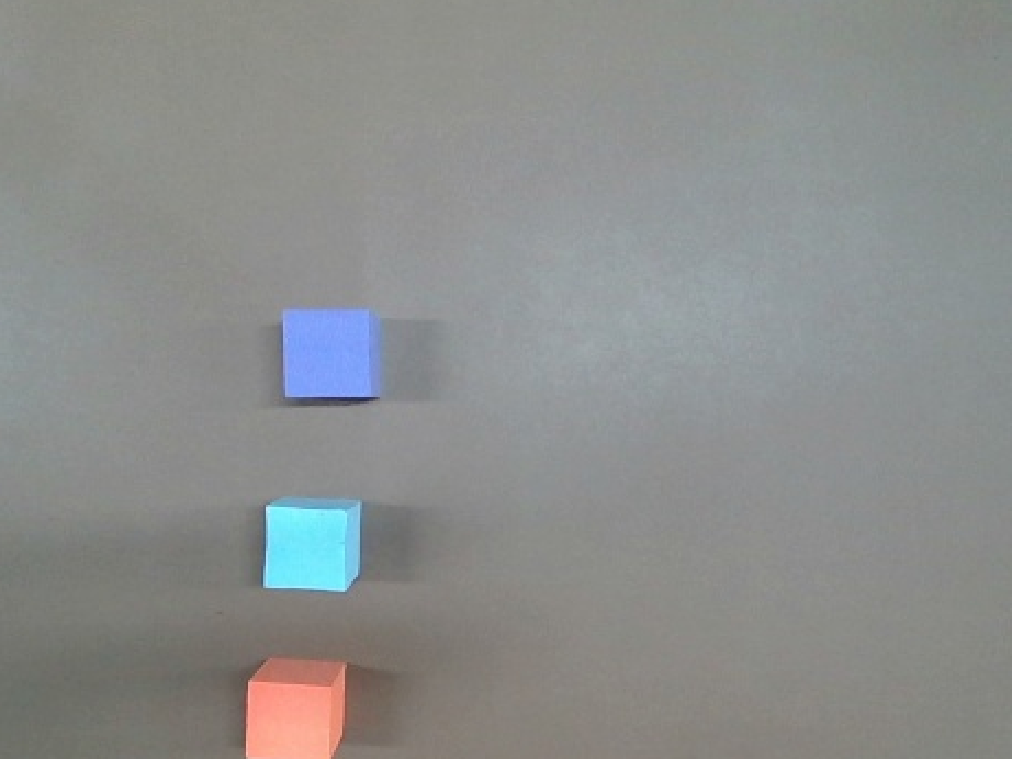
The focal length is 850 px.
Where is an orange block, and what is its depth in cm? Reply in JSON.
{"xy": [293, 694], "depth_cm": 61.8}
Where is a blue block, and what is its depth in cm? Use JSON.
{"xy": [332, 343], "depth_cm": 58.7}
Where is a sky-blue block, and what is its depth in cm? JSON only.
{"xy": [312, 534], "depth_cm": 59.6}
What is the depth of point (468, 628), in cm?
67.1
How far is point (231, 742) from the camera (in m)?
0.686
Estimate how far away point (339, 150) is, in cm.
62.4
